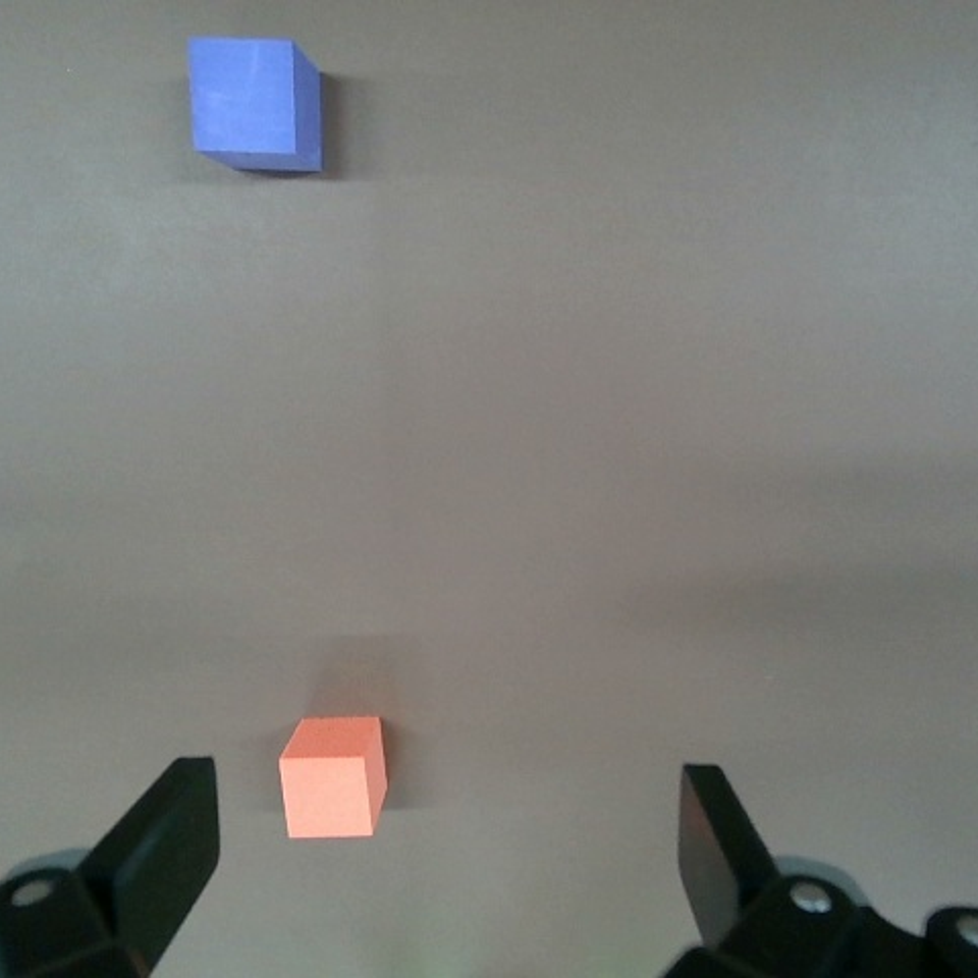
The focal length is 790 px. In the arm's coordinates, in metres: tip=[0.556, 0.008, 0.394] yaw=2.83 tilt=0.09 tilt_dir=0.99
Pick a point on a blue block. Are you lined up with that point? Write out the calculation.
Blue block: at (255, 86)
Spot straight below the gripper: (500, 463)
Error right in the image: about -0.134 m
Error up in the image: about 0.230 m
Image right, in the arm's axes = (cos(yaw), sin(yaw)) = (cos(2.83), sin(2.83)) = (-0.952, 0.307)
Image up, in the arm's axes = (-sin(yaw), cos(yaw)) = (-0.307, -0.952)
Move = error right * image right + error up * image up = -0.134 * (-0.952, 0.307) + 0.230 * (-0.307, -0.952) = (0.057, -0.260) m
New position = tip + move = (0.556, 0.008) + (0.057, -0.260) = (0.613, -0.252) m
Distance to move = sqrt(0.057^2 + (-0.260)^2) = 0.266 m
Lined up (within 0.02 m)? 0.266 >= 0.02, so no
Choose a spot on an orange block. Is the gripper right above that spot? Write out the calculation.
Orange block: at (333, 758)
Spot straight below the gripper: (500, 463)
Error right in the image: about -0.118 m
Error up in the image: about -0.197 m
Image right, in the arm's axes = (cos(yaw), sin(yaw)) = (cos(2.83), sin(2.83)) = (-0.952, 0.307)
Image up, in the arm's axes = (-sin(yaw), cos(yaw)) = (-0.307, -0.952)
Move = error right * image right + error up * image up = -0.118 * (-0.952, 0.307) + (-0.197) * (-0.307, -0.952) = (0.173, 0.151) m
New position = tip + move = (0.556, 0.008) + (0.173, 0.151) = (0.729, 0.159) m
Distance to move = sqrt(0.173^2 + 0.151^2) = 0.230 m
Lined up (within 0.02 m)? 0.230 >= 0.02, so no
